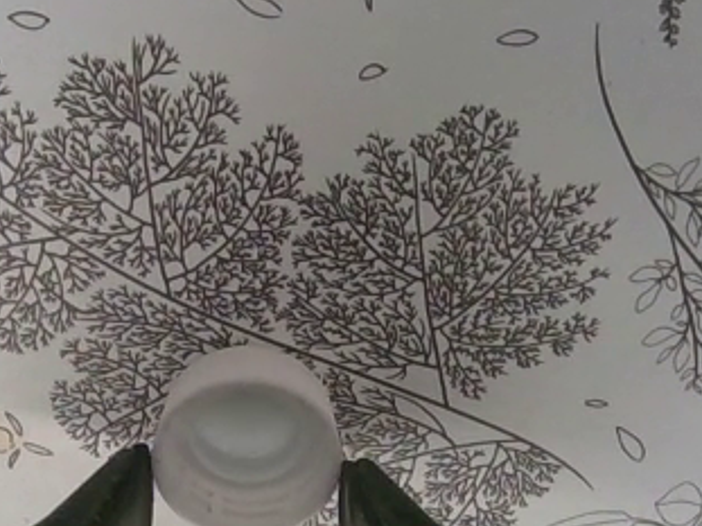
What's the range from the camera to the point at [653, 344]? Answer: 6.2 inches
What is the Euclidean distance between the point at [509, 204] and the point at [267, 32]? Answer: 1.8 inches
Say the depth of the point at [509, 204]. Answer: 5.7 inches
How far away does the point at [267, 32] sit from the point where this was shot? Answer: 5.2 inches
Estimate depth: the point at [132, 244]. Answer: 5.6 inches
